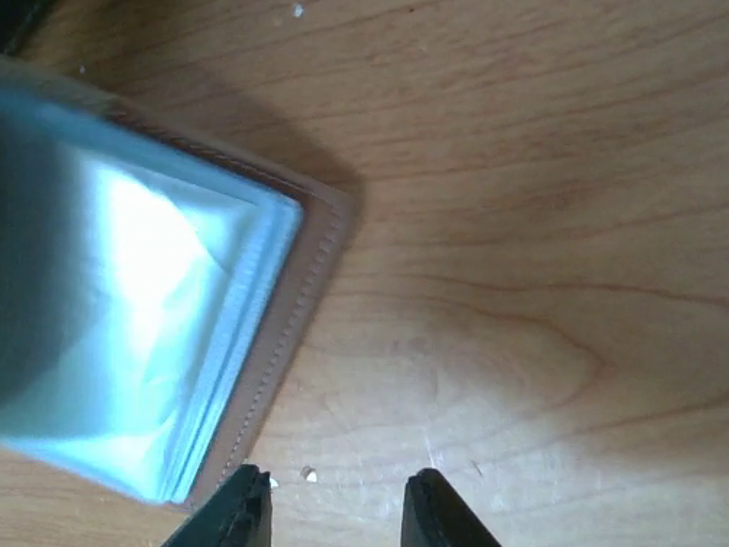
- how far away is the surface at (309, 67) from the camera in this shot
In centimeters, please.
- 13.2 cm.
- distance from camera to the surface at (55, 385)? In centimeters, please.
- 11.9 cm.
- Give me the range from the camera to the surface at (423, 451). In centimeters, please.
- 13.5 cm.
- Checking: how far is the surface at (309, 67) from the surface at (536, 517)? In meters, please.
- 0.114 m.
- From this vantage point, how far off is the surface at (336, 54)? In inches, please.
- 5.1 in.
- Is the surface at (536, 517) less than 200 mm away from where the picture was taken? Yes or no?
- Yes.
